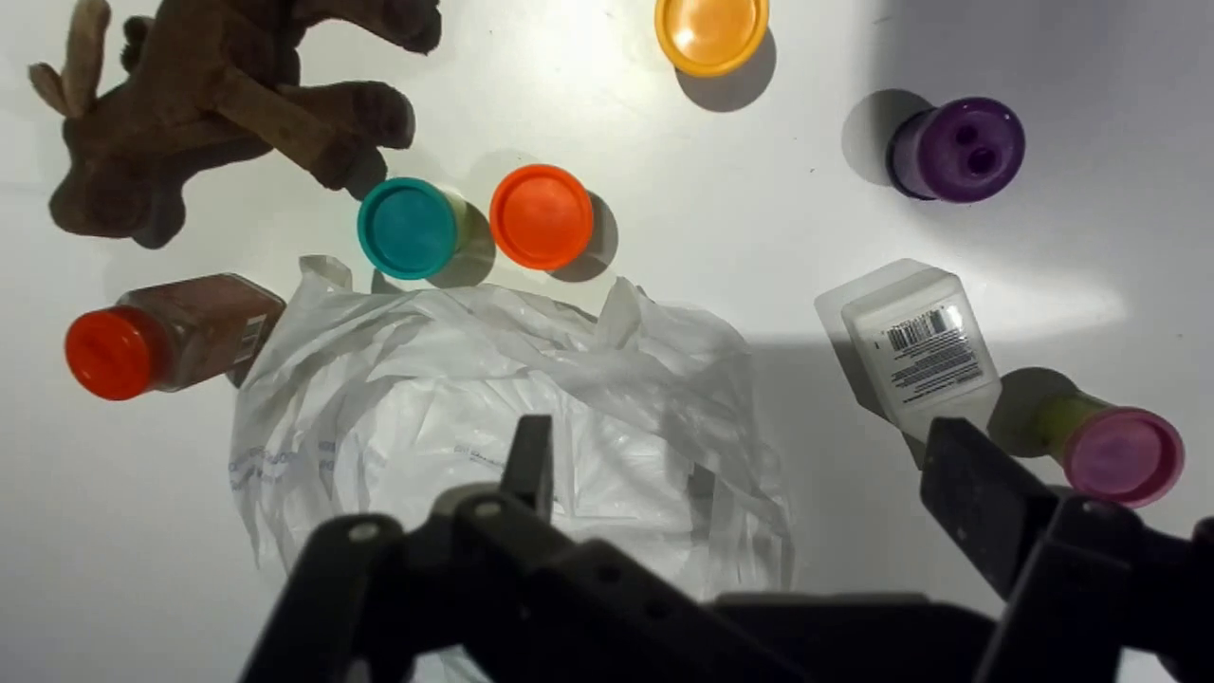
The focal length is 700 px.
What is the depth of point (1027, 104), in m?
0.35
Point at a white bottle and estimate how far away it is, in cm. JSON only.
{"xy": [912, 325], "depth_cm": 34.8}
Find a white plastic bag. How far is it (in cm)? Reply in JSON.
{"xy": [398, 378], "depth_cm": 42.4}
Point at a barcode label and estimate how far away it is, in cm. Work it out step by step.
Position in the image: (250, 338)
Opposite edges: (243, 360), (257, 317)
Size in the image = √((257 - 243)² + (360 - 317)²) = 45 px
Actual size ≈ 2.6 cm
Distance from the camera = focal length · actual size / size in the image = 700 · 2.6 / 45 = 40.4 cm
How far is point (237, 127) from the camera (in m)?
0.36
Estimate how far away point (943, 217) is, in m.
0.37
